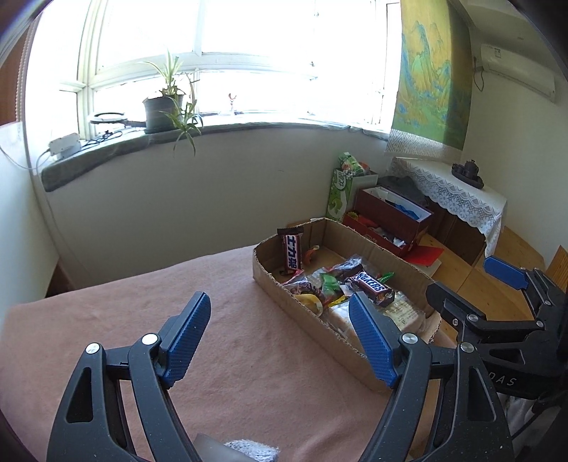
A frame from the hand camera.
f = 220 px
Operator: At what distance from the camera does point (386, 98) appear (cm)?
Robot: 161.3 cm
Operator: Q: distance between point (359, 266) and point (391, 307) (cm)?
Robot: 8.3 cm
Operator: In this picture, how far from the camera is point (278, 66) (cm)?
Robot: 118.9 cm
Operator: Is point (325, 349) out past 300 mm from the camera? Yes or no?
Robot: no
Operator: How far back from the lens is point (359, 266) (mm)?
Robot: 309 mm
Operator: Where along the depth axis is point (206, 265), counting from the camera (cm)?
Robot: 35.8 cm
